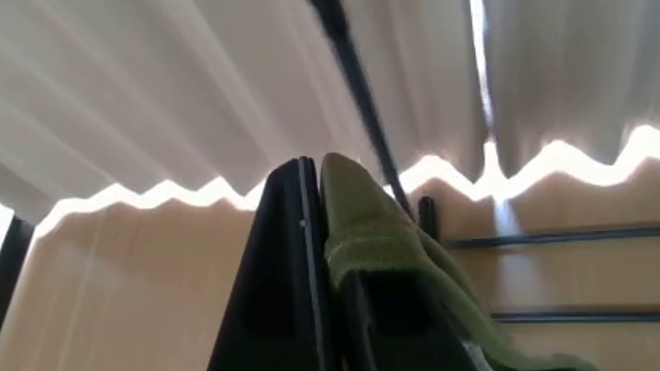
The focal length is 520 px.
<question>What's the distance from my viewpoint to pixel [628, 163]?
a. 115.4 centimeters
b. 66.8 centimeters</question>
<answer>a</answer>
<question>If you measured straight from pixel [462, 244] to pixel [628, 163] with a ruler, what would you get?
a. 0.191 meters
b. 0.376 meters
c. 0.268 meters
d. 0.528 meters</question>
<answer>b</answer>
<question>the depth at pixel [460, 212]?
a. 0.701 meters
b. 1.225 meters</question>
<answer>b</answer>
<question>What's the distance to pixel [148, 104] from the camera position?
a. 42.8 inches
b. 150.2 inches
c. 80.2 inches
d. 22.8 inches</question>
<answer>a</answer>
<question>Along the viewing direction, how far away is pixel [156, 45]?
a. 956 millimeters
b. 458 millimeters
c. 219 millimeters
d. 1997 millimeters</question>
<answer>a</answer>
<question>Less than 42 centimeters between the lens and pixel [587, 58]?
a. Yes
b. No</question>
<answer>b</answer>
